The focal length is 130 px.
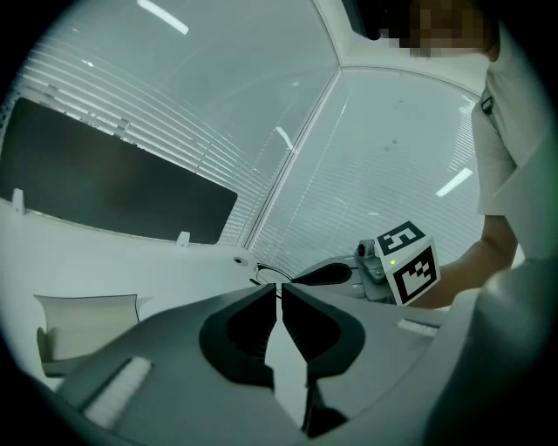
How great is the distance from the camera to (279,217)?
65.5 centimetres

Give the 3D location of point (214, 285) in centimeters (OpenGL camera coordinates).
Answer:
(-18.5, -18.9, -33.8)

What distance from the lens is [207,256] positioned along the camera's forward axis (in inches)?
17.67

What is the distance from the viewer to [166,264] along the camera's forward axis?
0.954ft

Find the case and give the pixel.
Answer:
[83,327]

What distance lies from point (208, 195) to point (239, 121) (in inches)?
11.83

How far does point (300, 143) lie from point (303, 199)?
1.097 feet

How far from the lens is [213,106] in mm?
322

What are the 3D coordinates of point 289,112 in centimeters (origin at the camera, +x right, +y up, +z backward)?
(5.2, 54.5, -55.4)

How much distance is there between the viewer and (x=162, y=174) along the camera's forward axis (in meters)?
0.294

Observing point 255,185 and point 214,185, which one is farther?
point 255,185

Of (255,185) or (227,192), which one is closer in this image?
(227,192)

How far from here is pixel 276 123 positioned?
536mm

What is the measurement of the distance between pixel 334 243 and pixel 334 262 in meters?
0.364

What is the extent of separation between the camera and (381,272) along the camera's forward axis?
4.90 inches

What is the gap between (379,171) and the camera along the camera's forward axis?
48.3 cm

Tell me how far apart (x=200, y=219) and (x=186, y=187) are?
13.2 cm

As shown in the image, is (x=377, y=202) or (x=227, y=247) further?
(x=227, y=247)
